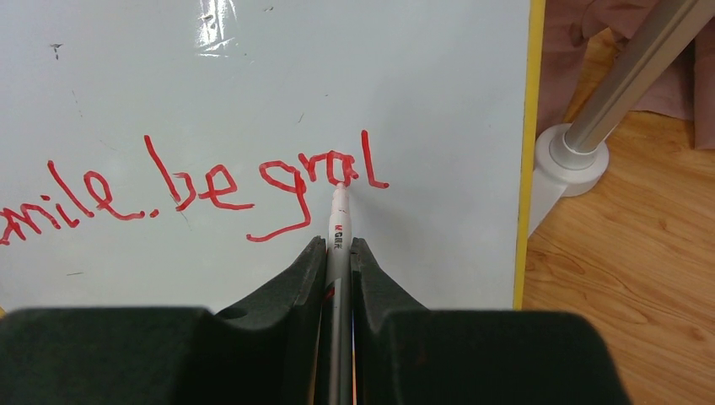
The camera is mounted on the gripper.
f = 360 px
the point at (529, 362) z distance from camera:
3.1 centimetres.
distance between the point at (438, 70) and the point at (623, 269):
24.0 centimetres.
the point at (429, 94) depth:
17.1 centimetres.
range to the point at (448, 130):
17.8 centimetres.
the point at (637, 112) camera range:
33.1 centimetres.
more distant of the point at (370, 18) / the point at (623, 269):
The point at (623, 269).
